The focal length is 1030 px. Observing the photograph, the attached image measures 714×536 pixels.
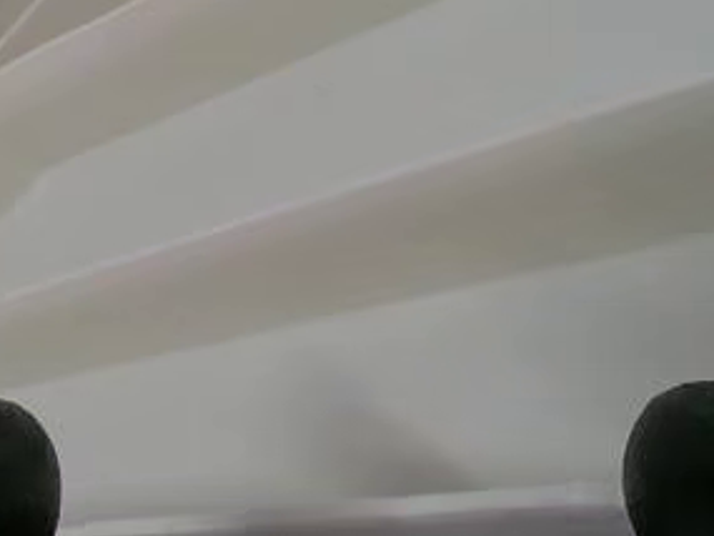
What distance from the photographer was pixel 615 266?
143mm

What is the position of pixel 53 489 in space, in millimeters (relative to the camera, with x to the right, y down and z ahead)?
(-29, 21, 92)

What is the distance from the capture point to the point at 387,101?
181 millimetres

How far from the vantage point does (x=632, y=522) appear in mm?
101

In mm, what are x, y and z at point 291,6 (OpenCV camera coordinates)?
(-12, -48, 191)

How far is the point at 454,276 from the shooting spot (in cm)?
15.7

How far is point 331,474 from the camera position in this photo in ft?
0.500

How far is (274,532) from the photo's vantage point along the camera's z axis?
137mm

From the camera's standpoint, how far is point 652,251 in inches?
5.52

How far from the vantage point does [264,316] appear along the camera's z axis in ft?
0.561

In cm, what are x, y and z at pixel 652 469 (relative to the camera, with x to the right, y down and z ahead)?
(2.7, 1.9, 9.6)

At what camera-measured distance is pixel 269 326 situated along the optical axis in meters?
0.171
